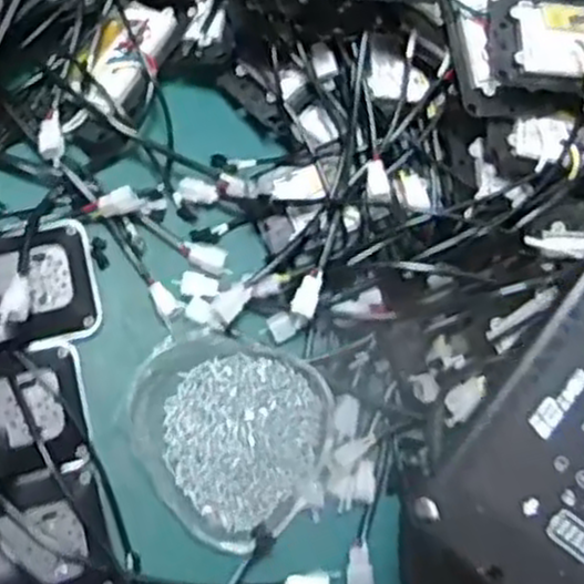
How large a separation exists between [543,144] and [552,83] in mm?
49

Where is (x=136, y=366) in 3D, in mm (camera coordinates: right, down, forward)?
(-121, 56, 672)

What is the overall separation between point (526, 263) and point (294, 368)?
19.2 cm

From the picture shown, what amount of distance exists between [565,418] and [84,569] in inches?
14.72

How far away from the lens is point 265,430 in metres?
0.664

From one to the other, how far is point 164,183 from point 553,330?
40.3 centimetres

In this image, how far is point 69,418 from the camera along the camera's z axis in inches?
24.88

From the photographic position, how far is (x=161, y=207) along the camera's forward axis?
0.714 m

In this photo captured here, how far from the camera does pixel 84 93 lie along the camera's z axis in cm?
69.8

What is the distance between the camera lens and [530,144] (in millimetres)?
707

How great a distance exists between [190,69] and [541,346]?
474 millimetres

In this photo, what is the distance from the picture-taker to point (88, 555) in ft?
2.023

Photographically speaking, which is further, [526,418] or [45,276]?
[45,276]

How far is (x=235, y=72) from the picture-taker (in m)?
0.735

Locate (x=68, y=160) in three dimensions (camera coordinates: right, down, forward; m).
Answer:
(-0.186, -0.109, 0.692)

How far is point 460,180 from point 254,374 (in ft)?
0.745

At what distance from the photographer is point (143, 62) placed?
0.693 metres

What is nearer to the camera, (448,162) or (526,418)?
(526,418)

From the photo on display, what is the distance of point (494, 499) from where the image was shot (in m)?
0.387

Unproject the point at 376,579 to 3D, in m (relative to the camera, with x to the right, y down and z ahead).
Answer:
(0.056, 0.199, 0.652)
